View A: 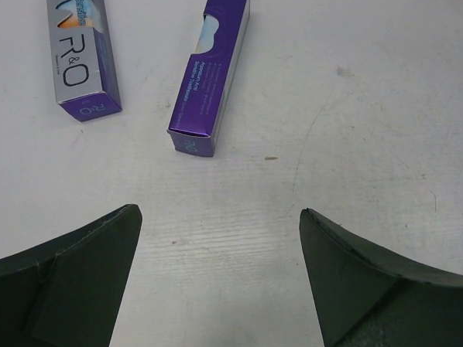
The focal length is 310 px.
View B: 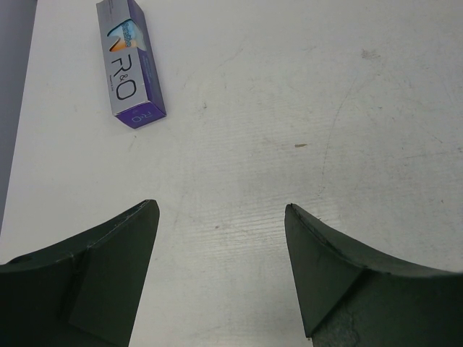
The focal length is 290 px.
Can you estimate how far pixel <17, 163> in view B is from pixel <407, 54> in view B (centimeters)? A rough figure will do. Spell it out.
Fifty-one centimetres
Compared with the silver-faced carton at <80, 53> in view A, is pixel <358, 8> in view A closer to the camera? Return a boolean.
False
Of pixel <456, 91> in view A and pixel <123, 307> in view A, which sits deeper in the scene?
Pixel <456, 91> in view A
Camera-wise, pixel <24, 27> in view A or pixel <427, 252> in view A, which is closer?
Pixel <427, 252> in view A
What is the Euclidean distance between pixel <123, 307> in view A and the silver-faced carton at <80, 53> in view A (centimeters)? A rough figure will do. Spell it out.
Twenty-five centimetres
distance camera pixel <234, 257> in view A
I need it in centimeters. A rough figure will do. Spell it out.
Twenty-seven centimetres
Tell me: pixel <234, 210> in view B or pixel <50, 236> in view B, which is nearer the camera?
Pixel <234, 210> in view B
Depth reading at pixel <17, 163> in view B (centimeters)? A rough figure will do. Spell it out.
Thirty-nine centimetres
